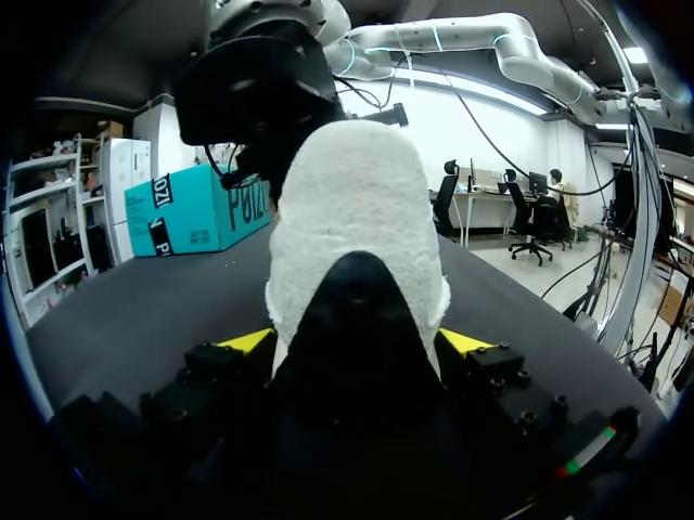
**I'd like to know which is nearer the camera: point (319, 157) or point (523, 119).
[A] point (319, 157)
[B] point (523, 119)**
A

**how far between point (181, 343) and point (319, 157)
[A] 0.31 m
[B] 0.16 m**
B

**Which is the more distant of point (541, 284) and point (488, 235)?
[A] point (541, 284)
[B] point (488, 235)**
B

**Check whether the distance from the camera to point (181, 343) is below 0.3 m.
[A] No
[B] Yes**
B

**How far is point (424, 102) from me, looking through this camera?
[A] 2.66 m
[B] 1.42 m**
A

